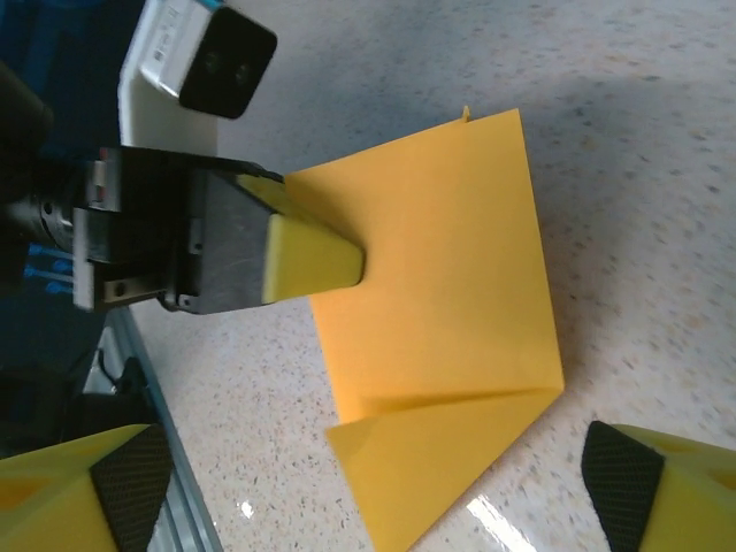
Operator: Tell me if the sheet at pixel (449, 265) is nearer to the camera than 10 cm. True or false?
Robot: false
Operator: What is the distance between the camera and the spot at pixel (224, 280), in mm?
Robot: ~175 mm
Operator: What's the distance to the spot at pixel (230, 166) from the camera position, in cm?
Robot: ~19.9 cm
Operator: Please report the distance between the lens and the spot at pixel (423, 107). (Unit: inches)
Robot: ~10.6 in
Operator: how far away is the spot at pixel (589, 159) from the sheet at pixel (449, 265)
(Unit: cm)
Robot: ~7.8 cm
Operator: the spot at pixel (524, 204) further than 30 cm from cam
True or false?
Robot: false
